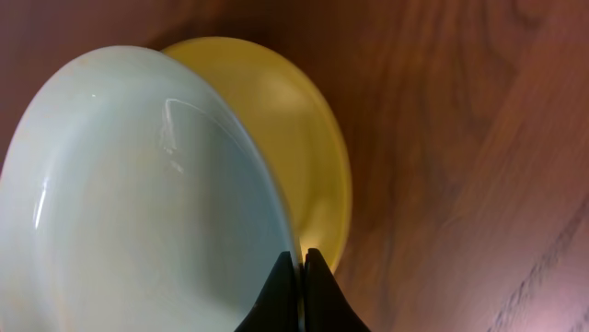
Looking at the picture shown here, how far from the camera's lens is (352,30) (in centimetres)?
17.0

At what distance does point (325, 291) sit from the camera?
66 mm

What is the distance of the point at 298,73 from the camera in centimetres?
16.8

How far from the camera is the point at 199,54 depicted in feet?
0.610

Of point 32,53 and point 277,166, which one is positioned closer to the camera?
point 277,166

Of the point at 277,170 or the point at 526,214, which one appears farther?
the point at 277,170

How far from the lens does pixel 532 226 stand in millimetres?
135

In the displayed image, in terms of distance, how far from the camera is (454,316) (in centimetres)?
14.5

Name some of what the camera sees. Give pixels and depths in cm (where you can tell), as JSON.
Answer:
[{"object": "yellow plate", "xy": [304, 147], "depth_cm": 17.2}, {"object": "pale mint plate", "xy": [138, 203]}, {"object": "brown wooden worktop", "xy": [461, 184], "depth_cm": 14.6}]

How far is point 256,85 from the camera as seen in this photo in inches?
6.99

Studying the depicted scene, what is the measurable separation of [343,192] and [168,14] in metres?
0.186

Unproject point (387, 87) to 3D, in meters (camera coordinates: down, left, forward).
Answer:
(-0.042, -0.052, 0.161)

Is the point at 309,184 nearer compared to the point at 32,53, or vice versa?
the point at 309,184

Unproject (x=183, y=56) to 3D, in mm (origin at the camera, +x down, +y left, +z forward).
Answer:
(-69, 69, 189)

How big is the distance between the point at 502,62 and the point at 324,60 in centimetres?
8.9

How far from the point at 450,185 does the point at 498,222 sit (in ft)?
0.086

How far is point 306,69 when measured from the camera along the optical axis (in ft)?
0.589

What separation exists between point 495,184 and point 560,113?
1.60 inches
